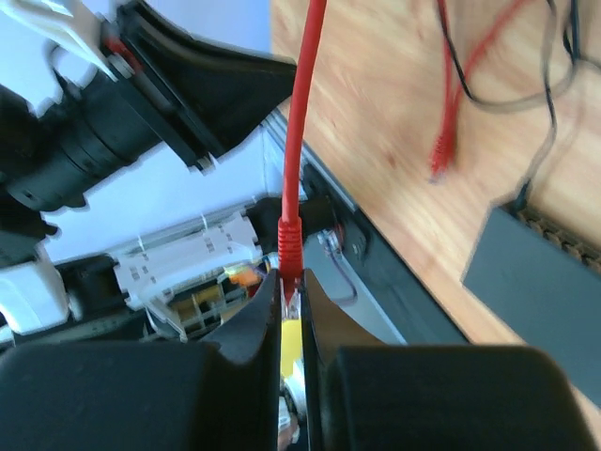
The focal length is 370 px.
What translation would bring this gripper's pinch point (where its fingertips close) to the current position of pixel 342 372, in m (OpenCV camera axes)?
(0.005, -0.006, -0.114)

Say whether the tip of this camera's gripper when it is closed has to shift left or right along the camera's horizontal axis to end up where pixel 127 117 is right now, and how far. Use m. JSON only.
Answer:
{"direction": "left", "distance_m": 0.103}

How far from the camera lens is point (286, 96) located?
0.268 m

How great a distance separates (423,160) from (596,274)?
18.8cm

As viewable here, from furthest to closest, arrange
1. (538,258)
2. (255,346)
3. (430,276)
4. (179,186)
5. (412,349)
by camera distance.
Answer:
(179,186) → (430,276) → (538,258) → (255,346) → (412,349)

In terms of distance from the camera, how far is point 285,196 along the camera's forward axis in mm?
123

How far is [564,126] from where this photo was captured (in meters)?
0.241

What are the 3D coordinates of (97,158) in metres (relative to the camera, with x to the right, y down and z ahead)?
(-0.129, -0.043, 0.234)

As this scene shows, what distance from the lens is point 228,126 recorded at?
0.843ft

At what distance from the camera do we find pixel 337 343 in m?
0.074

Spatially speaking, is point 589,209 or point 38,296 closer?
point 589,209

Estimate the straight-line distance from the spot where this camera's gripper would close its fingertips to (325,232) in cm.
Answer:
51.4

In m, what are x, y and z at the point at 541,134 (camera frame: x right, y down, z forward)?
(0.175, -0.064, 0.257)

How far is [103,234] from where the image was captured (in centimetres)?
81.5

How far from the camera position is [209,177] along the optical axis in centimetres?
84.4

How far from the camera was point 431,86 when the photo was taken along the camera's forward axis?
0.335 meters

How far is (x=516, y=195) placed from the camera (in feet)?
0.933

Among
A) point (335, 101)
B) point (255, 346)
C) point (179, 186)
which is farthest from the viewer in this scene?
point (179, 186)

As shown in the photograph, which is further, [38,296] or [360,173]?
[360,173]

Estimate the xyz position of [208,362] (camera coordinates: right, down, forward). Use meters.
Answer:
(-0.008, 0.013, 0.033)

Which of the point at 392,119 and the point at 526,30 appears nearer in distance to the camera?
the point at 526,30

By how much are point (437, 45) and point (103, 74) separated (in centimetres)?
26.5

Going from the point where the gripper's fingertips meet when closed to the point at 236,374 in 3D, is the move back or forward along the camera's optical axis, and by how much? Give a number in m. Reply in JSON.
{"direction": "back", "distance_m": 0.106}

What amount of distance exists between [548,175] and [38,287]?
1.499ft

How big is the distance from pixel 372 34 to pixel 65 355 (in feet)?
1.390

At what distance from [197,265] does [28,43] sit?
1.330 feet

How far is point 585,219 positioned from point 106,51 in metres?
0.319
